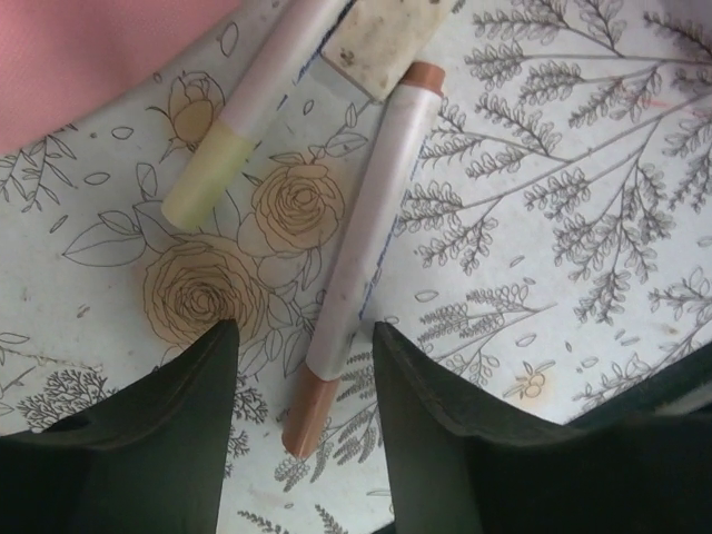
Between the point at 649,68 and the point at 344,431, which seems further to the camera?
the point at 344,431

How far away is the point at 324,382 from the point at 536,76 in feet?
0.356

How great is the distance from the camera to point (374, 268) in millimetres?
146

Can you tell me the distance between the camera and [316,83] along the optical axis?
0.430 ft

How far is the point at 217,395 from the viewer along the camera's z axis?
0.362 ft

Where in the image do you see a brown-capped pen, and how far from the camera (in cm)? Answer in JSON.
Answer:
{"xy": [364, 245], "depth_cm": 14.4}

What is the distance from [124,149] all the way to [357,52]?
0.070 meters

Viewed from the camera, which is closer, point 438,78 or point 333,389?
point 438,78

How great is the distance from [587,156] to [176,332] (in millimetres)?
135

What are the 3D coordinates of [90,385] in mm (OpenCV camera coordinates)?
(-88, 39, 150)

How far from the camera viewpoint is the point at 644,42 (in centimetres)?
13.6

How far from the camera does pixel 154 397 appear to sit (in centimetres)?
8.4

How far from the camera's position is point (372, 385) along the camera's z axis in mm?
159

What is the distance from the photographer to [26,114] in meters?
0.114

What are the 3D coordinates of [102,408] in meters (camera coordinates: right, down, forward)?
(-0.044, 0.024, 0.078)

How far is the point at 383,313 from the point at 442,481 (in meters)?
0.081

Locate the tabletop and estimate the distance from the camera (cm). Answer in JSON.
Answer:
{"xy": [564, 223], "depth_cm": 14.8}

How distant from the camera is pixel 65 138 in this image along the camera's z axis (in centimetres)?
12.8
